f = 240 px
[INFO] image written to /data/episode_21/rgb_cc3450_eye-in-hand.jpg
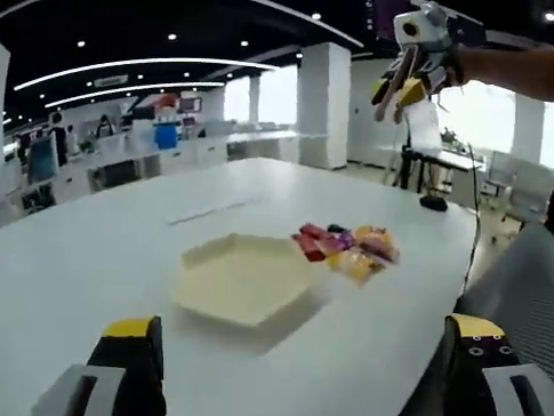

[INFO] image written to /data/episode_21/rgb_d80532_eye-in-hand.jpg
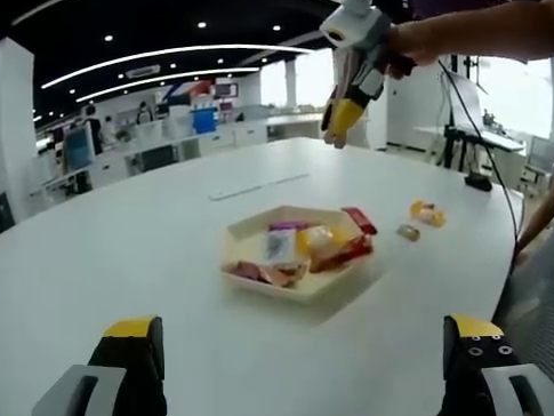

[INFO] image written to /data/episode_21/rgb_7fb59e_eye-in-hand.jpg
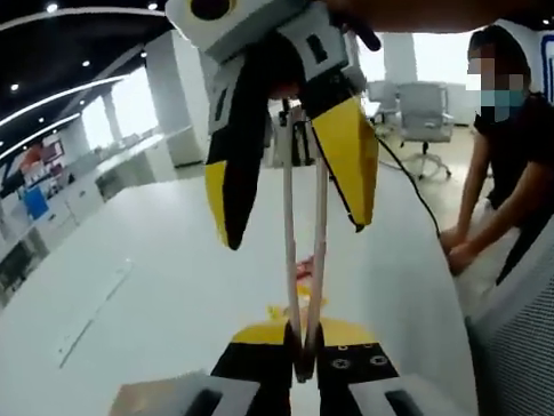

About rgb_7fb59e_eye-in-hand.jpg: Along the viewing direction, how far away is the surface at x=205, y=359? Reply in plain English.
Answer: The camera is separated from the surface at x=205, y=359 by 24.3 cm.
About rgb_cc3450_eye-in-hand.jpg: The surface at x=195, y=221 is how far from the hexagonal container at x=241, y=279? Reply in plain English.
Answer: The straight-line distance between the hexagonal container at x=241, y=279 and the surface at x=195, y=221 is 27.5 cm.
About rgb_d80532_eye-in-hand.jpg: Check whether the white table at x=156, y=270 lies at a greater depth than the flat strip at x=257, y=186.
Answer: No
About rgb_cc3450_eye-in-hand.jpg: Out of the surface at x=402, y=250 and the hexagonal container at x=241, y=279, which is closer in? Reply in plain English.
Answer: Of the two, the surface at x=402, y=250 and the hexagonal container at x=241, y=279, the one nearest the camera is the hexagonal container at x=241, y=279.
